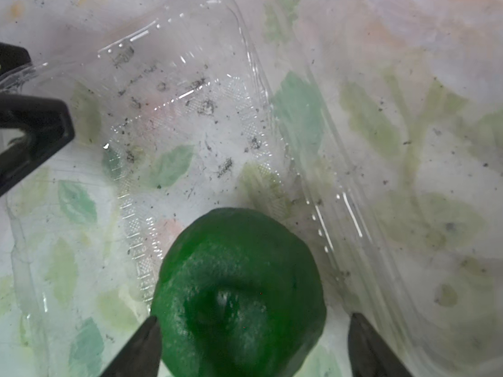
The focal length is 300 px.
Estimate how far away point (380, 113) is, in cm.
16.4
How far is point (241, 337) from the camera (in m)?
0.110
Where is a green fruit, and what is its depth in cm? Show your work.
Pixel: (237, 305)
Edges: (163, 260), (307, 354)
Size in the image = sqrt((307 - 163)^2 + (354 - 260)^2) = 172 px
Physical size: about 6.6 cm
Distance from the camera = focal length * physical size / size in the image = 300 * 6.6 / 172 = 11.5 cm
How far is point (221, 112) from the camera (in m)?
0.181
